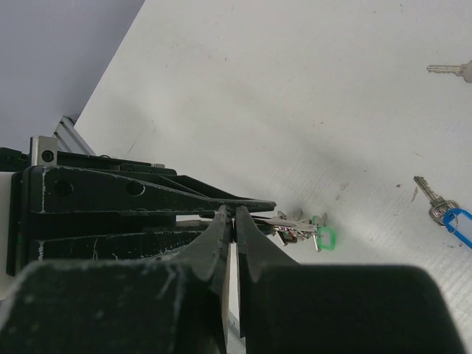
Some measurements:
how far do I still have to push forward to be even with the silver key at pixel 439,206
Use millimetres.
69 millimetres
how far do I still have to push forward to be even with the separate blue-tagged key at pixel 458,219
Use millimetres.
54 millimetres
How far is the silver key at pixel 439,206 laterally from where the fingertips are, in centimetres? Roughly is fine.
19 centimetres to the right
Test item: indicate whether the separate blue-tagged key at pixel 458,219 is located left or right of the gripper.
Right
